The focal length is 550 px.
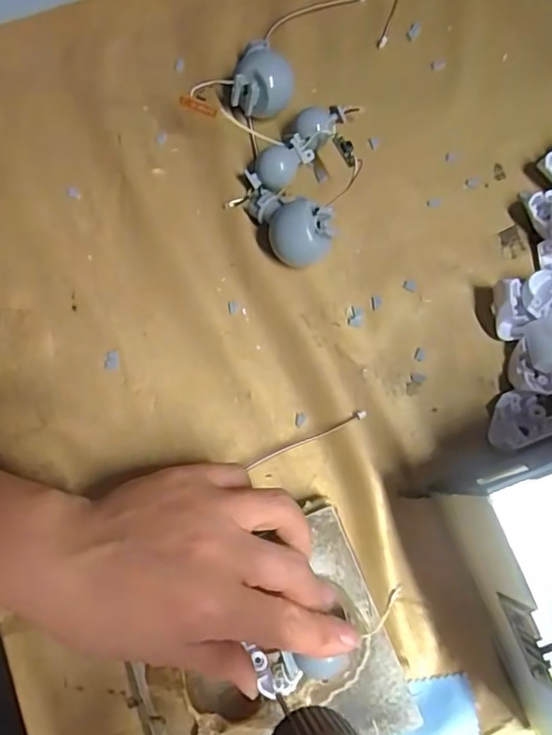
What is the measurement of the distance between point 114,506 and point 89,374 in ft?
0.335

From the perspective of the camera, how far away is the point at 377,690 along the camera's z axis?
0.850 ft

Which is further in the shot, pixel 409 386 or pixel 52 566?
pixel 409 386

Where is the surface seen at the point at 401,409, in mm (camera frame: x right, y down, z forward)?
(69, 23, 311)

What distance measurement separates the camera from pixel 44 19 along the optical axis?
0.349 m

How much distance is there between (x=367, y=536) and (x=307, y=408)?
2.87 inches

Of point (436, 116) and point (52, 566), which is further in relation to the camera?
point (436, 116)

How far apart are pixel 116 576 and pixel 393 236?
0.242m

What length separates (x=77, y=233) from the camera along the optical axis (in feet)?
1.053

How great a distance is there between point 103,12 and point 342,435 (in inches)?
12.33

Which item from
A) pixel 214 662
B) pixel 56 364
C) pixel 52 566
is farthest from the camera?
pixel 56 364

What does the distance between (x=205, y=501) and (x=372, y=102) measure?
0.275 m

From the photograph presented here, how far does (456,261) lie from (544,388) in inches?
3.52

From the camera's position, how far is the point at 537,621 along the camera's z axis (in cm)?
22.4

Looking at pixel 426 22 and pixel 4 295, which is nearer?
pixel 4 295

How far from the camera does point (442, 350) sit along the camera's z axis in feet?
1.052

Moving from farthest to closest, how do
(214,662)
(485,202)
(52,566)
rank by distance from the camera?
(485,202)
(214,662)
(52,566)

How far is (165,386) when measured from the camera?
306 millimetres

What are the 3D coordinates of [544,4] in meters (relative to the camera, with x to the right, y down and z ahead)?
(0.192, -0.260, 0.392)

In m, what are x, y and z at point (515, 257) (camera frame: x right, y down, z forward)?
(0.145, -0.067, 0.339)

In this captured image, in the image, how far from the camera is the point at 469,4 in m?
0.381

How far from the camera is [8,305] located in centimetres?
30.9

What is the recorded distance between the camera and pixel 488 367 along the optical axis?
12.65 inches
